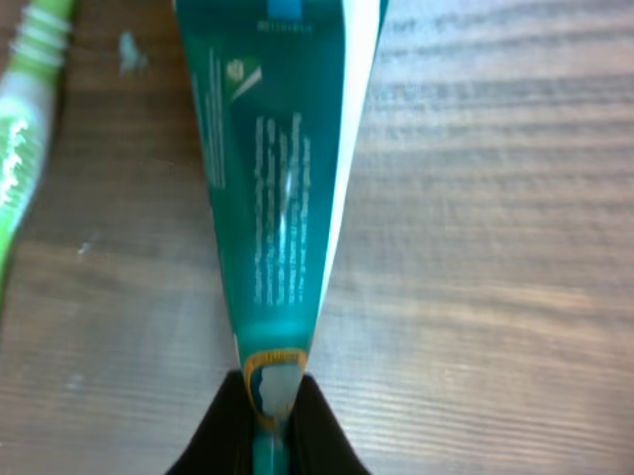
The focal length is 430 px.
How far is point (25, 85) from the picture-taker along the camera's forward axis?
8.8 centimetres

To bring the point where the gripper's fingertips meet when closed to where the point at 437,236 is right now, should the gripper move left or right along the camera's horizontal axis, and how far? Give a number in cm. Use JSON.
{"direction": "right", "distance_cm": 4.2}

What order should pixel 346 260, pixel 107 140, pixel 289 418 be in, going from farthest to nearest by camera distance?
pixel 346 260 → pixel 107 140 → pixel 289 418

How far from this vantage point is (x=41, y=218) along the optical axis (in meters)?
0.107

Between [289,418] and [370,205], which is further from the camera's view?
[370,205]

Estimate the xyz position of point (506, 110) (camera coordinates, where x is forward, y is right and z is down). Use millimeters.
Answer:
(107, 45, -31)

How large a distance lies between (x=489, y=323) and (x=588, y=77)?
7.1 centimetres

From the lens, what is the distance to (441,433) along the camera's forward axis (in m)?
0.153

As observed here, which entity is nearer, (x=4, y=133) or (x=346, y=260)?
(x=4, y=133)

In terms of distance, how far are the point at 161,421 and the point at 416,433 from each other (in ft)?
0.289

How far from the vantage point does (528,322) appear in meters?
0.136

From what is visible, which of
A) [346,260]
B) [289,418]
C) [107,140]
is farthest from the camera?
[346,260]

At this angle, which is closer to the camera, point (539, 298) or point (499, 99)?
point (499, 99)

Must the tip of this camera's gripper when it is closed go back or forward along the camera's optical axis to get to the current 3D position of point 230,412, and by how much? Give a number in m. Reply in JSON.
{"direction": "back", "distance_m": 0.023}

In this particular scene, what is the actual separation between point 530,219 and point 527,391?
6.3cm

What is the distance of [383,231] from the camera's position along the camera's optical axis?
11.8cm

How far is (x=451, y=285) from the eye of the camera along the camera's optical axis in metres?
0.127

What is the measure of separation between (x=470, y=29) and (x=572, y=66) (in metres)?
0.026

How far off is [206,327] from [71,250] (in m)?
0.044

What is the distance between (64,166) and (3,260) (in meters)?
0.034

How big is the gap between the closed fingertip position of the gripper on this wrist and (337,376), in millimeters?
48

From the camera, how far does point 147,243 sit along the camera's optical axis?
0.113 metres

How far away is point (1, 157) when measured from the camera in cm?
9.3

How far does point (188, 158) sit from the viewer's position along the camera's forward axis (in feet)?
0.342

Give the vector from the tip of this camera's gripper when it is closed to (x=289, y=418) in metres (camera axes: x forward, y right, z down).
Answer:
(-0.019, 0.005, -0.002)

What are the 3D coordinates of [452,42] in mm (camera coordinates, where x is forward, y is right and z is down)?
(100, 30, -44)

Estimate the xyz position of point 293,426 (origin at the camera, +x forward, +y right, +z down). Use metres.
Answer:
(0.072, -0.004, 0.032)
